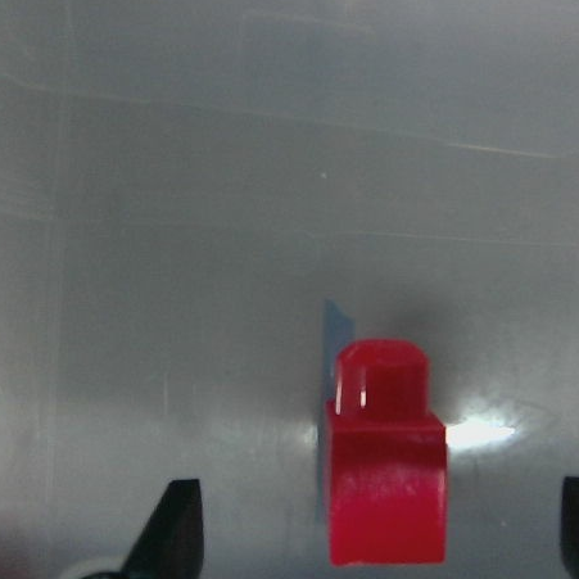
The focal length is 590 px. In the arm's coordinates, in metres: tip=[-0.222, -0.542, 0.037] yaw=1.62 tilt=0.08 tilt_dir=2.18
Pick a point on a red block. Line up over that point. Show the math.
Red block: at (387, 483)
Going straight down, the gripper lands at: (384, 486)
Gap right in the picture ≈ 0.000 m
Gap up in the picture ≈ 0.003 m
Picture right, in the arm's axes = (cos(yaw), sin(yaw)) = (cos(1.62), sin(1.62)) = (-0.049, 0.999)
Picture up, in the arm's axes = (-sin(yaw), cos(yaw)) = (-0.999, -0.049)
Move = gap right * picture right + gap up * picture up = 0.000 * (-0.049, 0.999) + 0.003 * (-0.999, -0.049) = (-0.003, 0.000) m
New position = tip + move = (-0.222, -0.542) + (-0.003, 0.000) = (-0.225, -0.542) m
Distance to move = sqrt((-0.003)^2 + 0.000^2) = 0.003 m
Lined up to begin with (within 0.02 m)? 0.003 < 0.02, so yes
